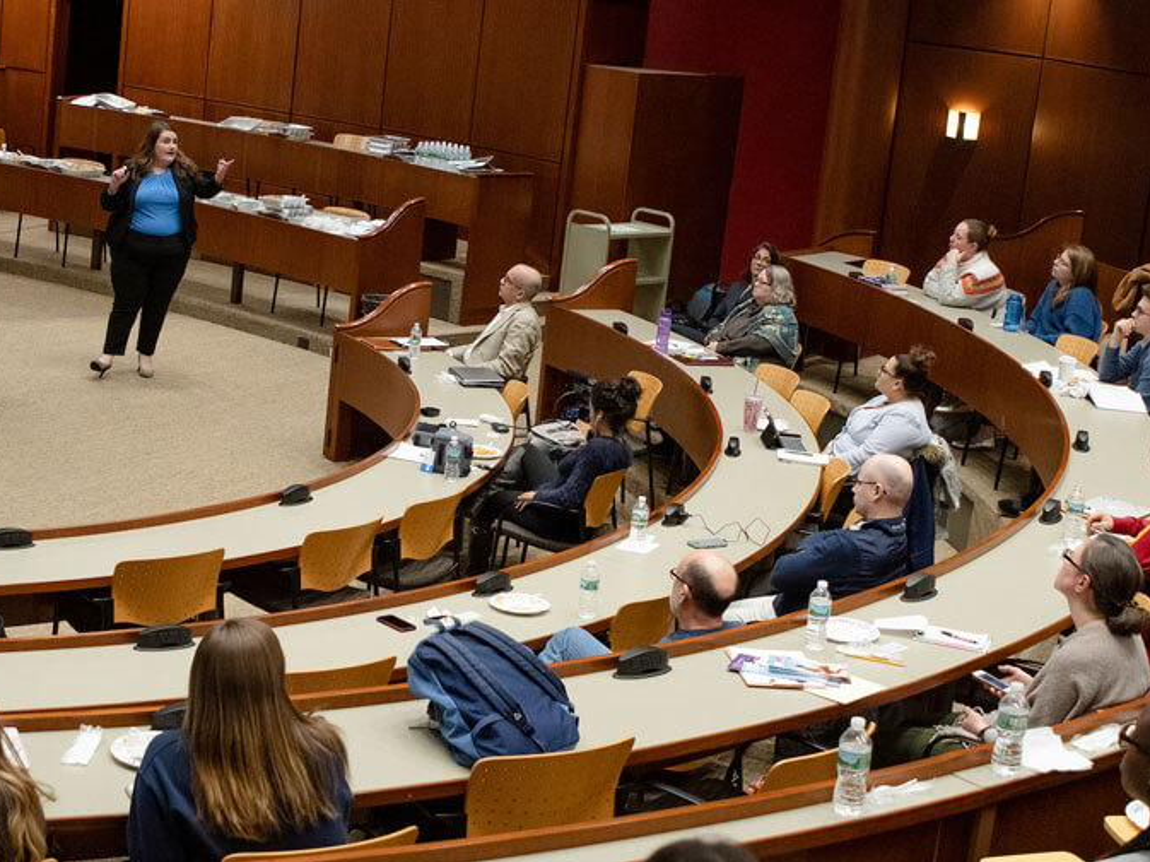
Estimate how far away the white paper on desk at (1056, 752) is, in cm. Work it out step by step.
Edges: (1021, 763), (1093, 764)
Actual size ≈ 16.9 cm
Size in pixels = √((1093 − 1021)² + (764 − 763)²) = 72 px
Focal length ≈ 1610 px
Depth = focal length × actual size ÷ size in pixels = 1610 × 16.9 ÷ 72 = 377.9 cm
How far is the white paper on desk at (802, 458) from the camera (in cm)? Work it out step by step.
Edges: (776, 455), (829, 461)
Actual size ≈ 24.0 cm
Size in pixels = √((829 − 776)² + (461 − 455)²) = 53 px
Depth = focal length × actual size ÷ size in pixels = 1610 × 24.0 ÷ 53 = 729.1 cm
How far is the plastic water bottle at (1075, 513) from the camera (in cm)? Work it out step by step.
Edges: (1077, 485), (1072, 549)
Actual size ≈ 24.5 cm
Size in pixels = √((1077 − 1072)² + (549 − 485)²) = 64 px
Depth = focal length × actual size ÷ size in pixels = 1610 × 24.5 ÷ 64 = 616.3 cm
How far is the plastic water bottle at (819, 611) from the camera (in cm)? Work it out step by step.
Edges: (823, 580), (813, 651)
Actual size ≈ 21.1 cm
Size in pixels = √((823 − 813)² + (651 − 580)²) = 72 px
Depth = focal length × actual size ÷ size in pixels = 1610 × 21.1 ÷ 72 = 471.8 cm
